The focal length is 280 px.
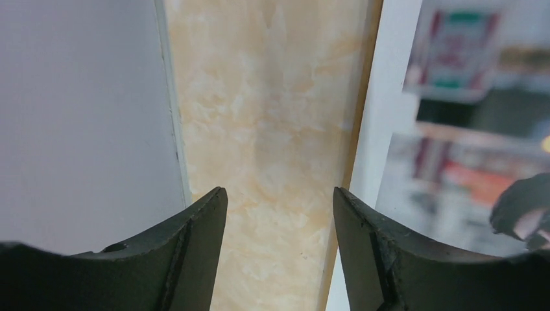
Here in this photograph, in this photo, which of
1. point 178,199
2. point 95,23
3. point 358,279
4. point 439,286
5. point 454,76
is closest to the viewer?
point 439,286

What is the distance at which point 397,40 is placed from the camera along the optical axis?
138mm

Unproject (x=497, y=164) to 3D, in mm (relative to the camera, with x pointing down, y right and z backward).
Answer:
(4, 106, -134)

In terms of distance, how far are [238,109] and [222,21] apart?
0.186 ft

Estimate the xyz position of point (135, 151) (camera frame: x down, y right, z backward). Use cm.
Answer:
(-0.4, -13.3, -25.8)

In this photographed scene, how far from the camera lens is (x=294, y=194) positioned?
194 millimetres

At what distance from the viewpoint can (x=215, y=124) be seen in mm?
207

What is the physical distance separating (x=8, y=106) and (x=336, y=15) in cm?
20.8

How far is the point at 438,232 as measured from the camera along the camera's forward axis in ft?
0.515

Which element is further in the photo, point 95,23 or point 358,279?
point 95,23

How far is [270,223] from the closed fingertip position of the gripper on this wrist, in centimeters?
7.0

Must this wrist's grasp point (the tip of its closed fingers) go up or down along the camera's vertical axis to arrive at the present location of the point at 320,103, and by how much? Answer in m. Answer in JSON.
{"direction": "up", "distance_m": 0.050}

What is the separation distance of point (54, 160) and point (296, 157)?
0.576 feet

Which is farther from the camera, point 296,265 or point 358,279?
point 296,265

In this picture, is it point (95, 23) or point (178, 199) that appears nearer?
point (95, 23)

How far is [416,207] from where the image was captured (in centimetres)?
15.8

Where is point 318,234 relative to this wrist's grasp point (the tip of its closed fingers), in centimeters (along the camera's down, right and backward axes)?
(3.5, 2.7, -4.6)

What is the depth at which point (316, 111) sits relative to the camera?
169 millimetres

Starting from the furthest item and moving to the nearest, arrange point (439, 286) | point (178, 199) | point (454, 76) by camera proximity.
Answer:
point (178, 199)
point (454, 76)
point (439, 286)

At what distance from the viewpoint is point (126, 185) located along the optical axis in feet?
0.841

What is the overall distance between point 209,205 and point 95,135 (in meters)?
0.170

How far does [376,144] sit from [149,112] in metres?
0.197

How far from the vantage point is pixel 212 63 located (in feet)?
0.631

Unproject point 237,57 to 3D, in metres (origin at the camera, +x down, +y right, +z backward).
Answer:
(-0.064, -0.028, -0.183)

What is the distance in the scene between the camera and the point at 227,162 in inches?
8.39

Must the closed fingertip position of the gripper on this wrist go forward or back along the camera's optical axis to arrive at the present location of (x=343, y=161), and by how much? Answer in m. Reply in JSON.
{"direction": "forward", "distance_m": 0.021}

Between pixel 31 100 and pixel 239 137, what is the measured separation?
0.459ft
